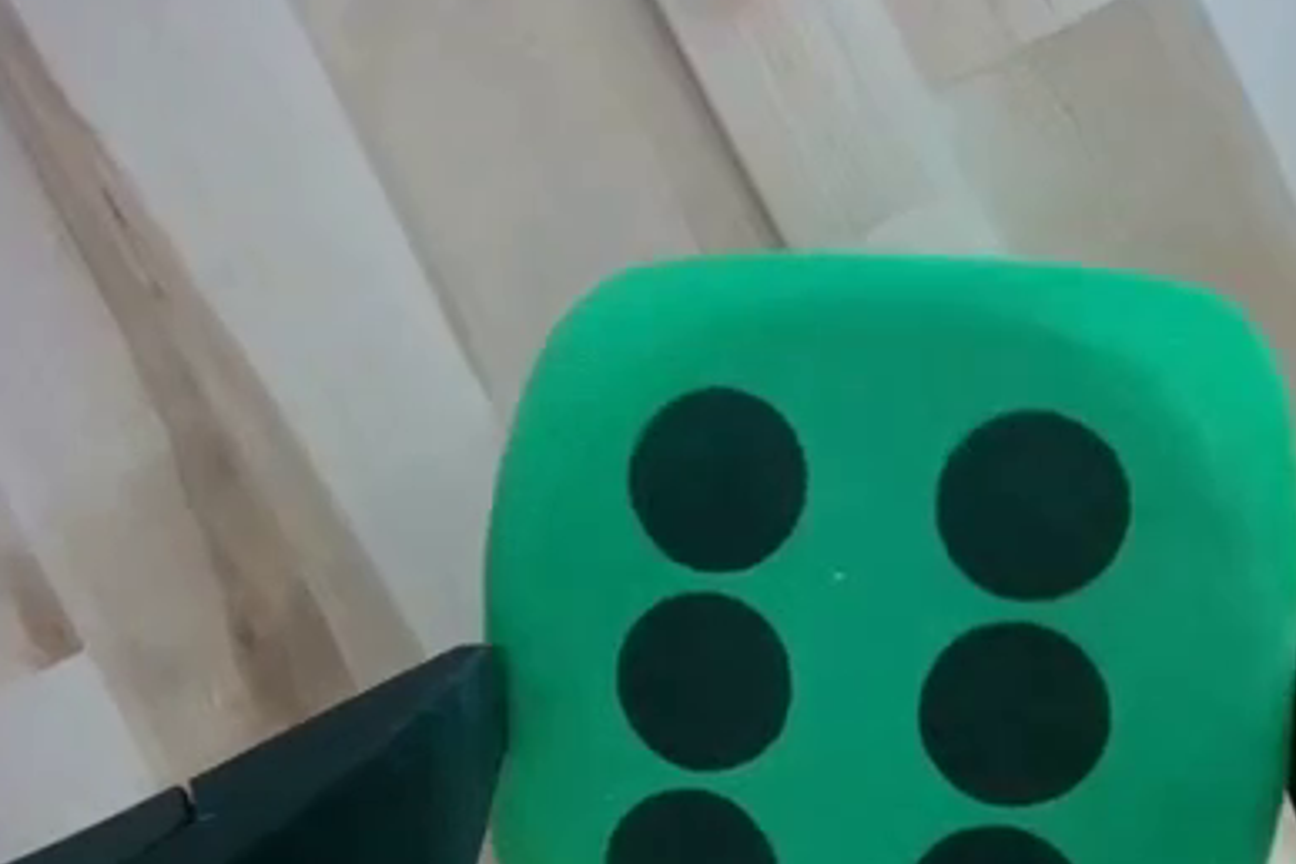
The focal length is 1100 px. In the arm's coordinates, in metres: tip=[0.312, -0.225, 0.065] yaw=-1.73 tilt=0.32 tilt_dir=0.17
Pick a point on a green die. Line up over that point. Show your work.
Green die: pixel (899, 544)
Where the gripper would land: (911, 705)
Gap right in the picture ≈ -0.002 m
Gap up in the picture ≈ 0.017 m
Picture right, in the arm's axes = (cos(yaw), sin(yaw)) = (cos(-1.73), sin(-1.73)) = (-0.159, -0.987)
Picture up, in the arm's axes = (-sin(yaw), cos(yaw)) = (0.987, -0.159)
Move = gap right * picture right + gap up * picture up = -0.002 * (-0.159, -0.987) + 0.017 * (0.987, -0.159) = (0.017, -0.001) m
Goal = tip + move = (0.312, -0.225) + (0.017, -0.001) = (0.329, -0.226) m
Distance to move = sqrt(0.017^2 + (-0.001)^2) = 0.017 m
Lined up before moving (within 0.02 m)? 0.017 < 0.02, so yes
